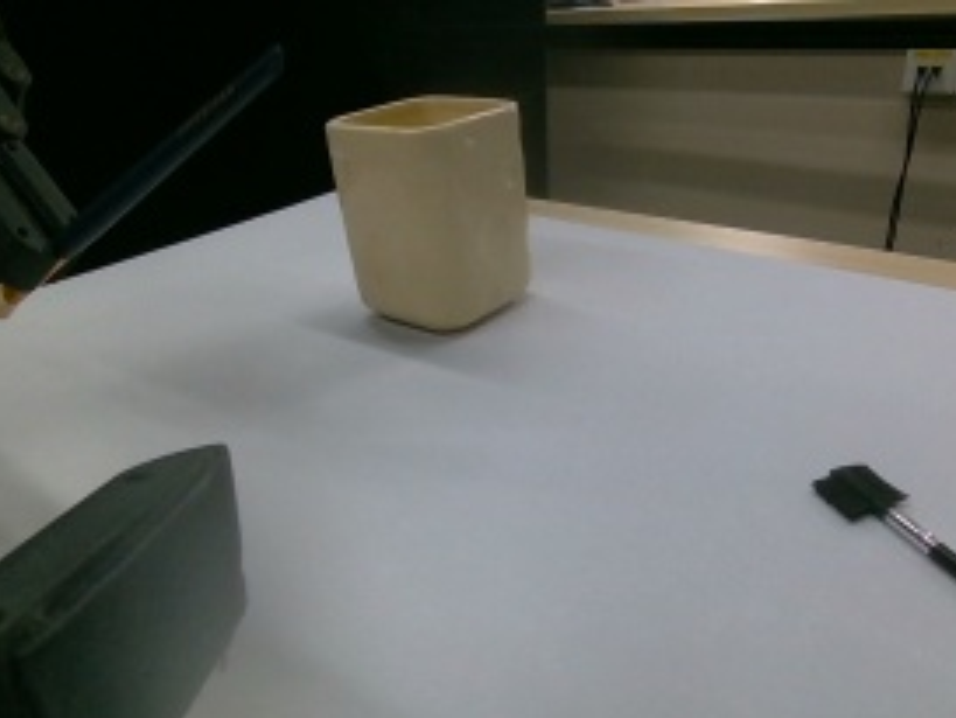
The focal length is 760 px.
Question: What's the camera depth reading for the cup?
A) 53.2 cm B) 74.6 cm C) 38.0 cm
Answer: C) 38.0 cm

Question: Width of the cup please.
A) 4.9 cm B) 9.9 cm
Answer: B) 9.9 cm

